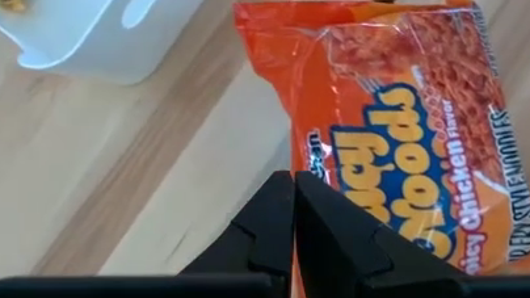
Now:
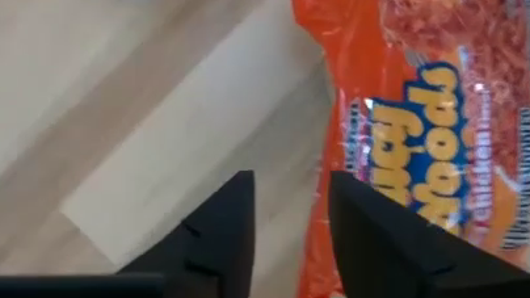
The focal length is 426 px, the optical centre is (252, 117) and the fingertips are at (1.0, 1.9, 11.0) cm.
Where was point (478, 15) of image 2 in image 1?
[426, 35]
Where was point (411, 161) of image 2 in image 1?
[383, 180]
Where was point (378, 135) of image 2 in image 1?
[346, 160]
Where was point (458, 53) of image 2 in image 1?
[412, 72]
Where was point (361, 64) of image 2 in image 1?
[315, 99]
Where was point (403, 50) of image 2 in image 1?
[356, 79]
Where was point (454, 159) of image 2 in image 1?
[428, 171]
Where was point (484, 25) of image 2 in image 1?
[435, 43]
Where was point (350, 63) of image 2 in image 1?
[304, 99]
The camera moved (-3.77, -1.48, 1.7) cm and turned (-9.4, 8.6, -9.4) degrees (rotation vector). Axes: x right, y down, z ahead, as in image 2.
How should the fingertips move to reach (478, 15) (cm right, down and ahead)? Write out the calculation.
In image 1: (426, 35)
Lens distortion: small
Without the rotation = (426, 35) rotated by (9.4, -8.6, 9.4) degrees = (377, -9)
Disparity in x = 377 - 478 = -101 px
Pixels from centre = 377 - 252 = 125 px
Depth = (focal length · move right - pixels from centre · move ahead) / disparity = (426 · (-3.77) - 125 · 1.7) / (-101) = (-1606.02 - 212.5) / (-101) = -1818.52 / (-101) = 18.0 cm
Right of the camera = (x - centre x) · depth / focal length = (478 - 252) · 18.0 / 426 = 9.5 cm
Down from the camera = (y - centre y) · depth / focal length = (15 - 117) · 18.0 / 426 = -4.3 cm
Offset = (right, down, depth) - fingertips = (9.5, -4.3, 18.0) - (1.0, 1.9, 11.0) = (8.5, -6.2, 7.0) cm
Between the fingers? no
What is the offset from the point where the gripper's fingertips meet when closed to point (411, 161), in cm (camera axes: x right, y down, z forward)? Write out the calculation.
In image 1: (383, 180)
Lens distortion: small
Without the rotation = (383, 180) rotated by (9.4, -8.6, 9.4) degrees = (309, 123)
Disparity in x = 309 - 411 = -102 px
Pixels from centre = 309 - 252 = 57 px
Depth = (focal length · move right - pixels from centre · move ahead) / disparity = (426 · (-3.77) - 57 · 1.7) / (-102) = (-1606.02 - 96.9) / (-102) = -1702.92 / (-102) = 16.7 cm
Right of the camera = (x - centre x) · depth / focal length = (411 - 252) · 16.7 / 426 = 6.2 cm
Down from the camera = (y - centre y) · depth / focal length = (161 - 117) · 16.7 / 426 = 1.7 cm
Offset = (right, down, depth) - fingertips = (6.2, 1.7, 16.7) - (1.0, 1.9, 11.0) = (5.2, -0.2, 5.7) cm
Between the fingers? no
